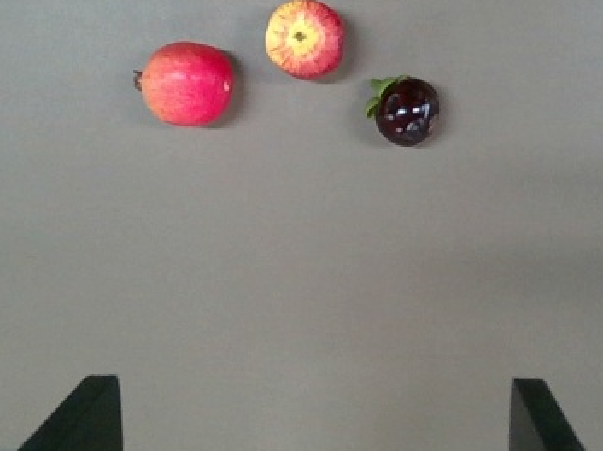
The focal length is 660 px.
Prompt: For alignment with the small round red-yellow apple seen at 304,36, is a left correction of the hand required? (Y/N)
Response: Y

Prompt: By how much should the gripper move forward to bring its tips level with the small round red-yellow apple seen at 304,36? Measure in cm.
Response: Still 41.3 centimetres.

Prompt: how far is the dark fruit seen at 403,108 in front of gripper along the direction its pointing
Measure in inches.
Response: 16.5 inches forward.

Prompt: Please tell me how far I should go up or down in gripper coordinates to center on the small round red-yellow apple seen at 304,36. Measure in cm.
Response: Move the gripper 13.4 centimetres up.

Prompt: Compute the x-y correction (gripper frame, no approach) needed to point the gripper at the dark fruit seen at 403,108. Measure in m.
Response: You'd move 0.050 metres to the right and 0.073 metres up.

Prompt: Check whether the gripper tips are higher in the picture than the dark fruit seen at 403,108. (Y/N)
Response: N.

